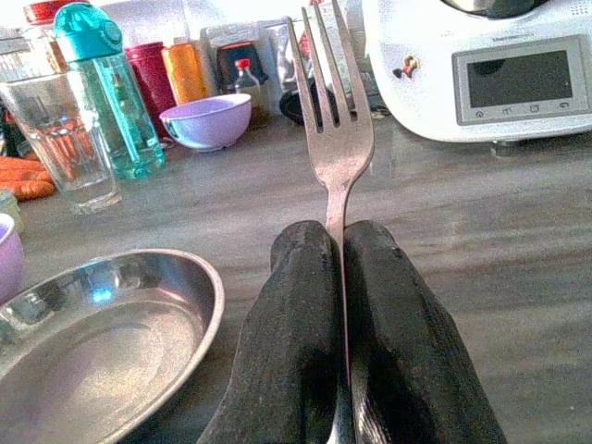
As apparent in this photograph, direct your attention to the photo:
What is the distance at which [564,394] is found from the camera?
154 mm

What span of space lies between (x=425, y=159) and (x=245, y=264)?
9.42 inches

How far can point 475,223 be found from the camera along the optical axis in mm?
279

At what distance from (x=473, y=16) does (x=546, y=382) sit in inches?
15.40

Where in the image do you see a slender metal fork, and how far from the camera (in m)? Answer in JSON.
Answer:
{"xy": [339, 139], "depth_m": 0.124}

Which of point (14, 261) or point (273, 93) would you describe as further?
point (273, 93)

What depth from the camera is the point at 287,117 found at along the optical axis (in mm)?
671

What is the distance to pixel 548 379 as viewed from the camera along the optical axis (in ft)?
0.53

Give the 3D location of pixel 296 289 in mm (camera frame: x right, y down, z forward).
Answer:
(0, 13, 67)

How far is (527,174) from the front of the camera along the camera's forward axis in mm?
333

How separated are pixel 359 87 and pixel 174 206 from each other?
1.045 feet

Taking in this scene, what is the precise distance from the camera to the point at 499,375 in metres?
0.17

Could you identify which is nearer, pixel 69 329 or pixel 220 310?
pixel 220 310

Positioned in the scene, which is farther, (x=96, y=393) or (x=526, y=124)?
(x=526, y=124)

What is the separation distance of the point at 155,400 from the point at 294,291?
0.12 meters

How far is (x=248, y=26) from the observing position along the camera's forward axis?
63.9cm

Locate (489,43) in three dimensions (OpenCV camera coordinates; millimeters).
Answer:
(205, -183, 392)

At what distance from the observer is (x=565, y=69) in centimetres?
36.3
